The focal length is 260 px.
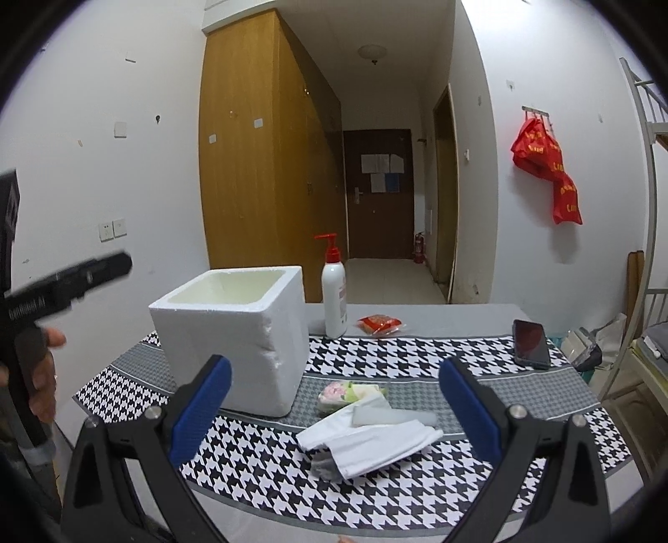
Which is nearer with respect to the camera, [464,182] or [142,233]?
[142,233]

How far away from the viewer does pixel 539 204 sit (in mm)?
1037

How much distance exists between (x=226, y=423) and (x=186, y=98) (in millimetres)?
1897

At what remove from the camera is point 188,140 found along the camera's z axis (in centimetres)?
131.0

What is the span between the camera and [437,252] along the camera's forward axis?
2.78m

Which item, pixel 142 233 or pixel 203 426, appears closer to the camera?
pixel 203 426

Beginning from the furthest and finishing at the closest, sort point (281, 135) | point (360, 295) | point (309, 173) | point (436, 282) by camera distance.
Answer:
point (436, 282)
point (360, 295)
point (309, 173)
point (281, 135)

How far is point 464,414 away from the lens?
0.08 metres

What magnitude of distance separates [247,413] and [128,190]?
132.1 centimetres

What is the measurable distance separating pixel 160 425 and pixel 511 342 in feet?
1.79

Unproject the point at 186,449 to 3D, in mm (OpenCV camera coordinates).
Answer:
(-49, 54, 61)

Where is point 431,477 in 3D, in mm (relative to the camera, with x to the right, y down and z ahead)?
(104, 207, 203)

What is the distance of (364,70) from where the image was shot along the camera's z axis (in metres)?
2.23

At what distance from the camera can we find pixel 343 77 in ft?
7.99

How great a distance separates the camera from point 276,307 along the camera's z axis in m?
0.28

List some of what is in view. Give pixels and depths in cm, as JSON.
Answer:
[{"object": "pink-and-green soft packet", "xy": [349, 395], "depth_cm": 29.9}, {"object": "white folded cloth", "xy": [372, 445], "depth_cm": 21.9}, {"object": "black phone", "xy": [530, 343], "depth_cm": 37.9}, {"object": "pale tube", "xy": [393, 417], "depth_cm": 27.1}, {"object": "white foam box", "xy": [234, 334], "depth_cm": 26.5}, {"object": "red snack packet", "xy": [380, 324], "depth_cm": 49.5}]

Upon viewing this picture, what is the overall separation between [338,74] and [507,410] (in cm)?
345.0

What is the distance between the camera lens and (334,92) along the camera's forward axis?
9.598 ft
